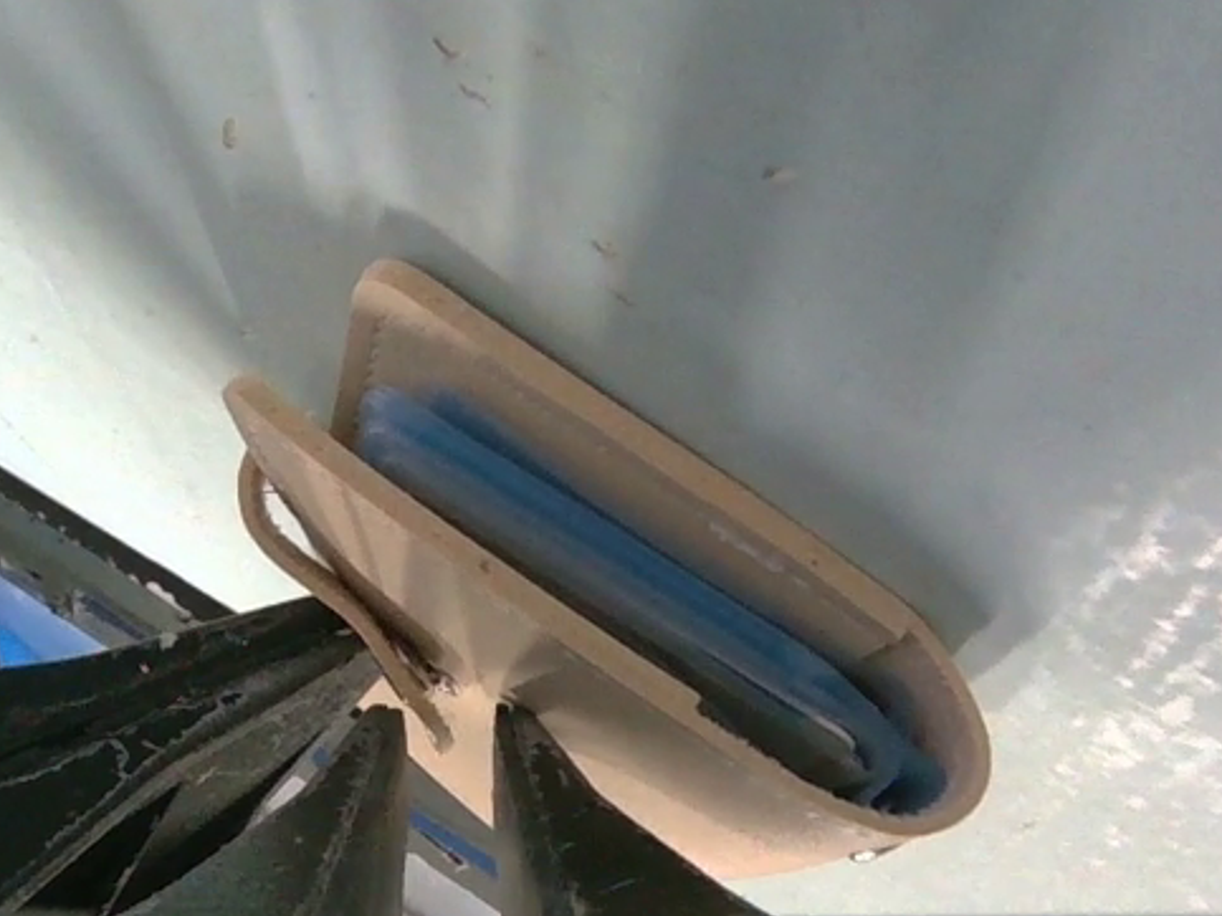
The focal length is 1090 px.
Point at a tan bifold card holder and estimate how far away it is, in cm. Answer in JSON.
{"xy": [509, 646], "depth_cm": 11.5}
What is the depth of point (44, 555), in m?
0.33
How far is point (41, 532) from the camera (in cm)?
31.0
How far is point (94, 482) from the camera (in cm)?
23.5
